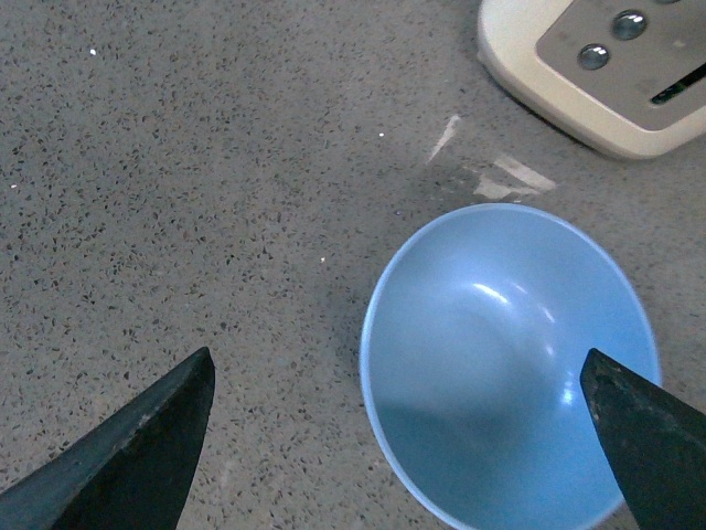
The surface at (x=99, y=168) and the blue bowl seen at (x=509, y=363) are 0.230 metres apart.
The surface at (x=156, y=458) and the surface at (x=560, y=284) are 0.208 metres apart.
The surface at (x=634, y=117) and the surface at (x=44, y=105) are 0.312 metres apart.
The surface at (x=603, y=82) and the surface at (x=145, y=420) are 0.270 metres apart.
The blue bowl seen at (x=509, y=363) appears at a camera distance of 0.231 metres.
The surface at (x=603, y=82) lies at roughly 0.238 metres from the camera.
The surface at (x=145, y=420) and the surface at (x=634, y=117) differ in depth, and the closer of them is the surface at (x=145, y=420).
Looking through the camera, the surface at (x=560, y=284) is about 0.226 metres away.
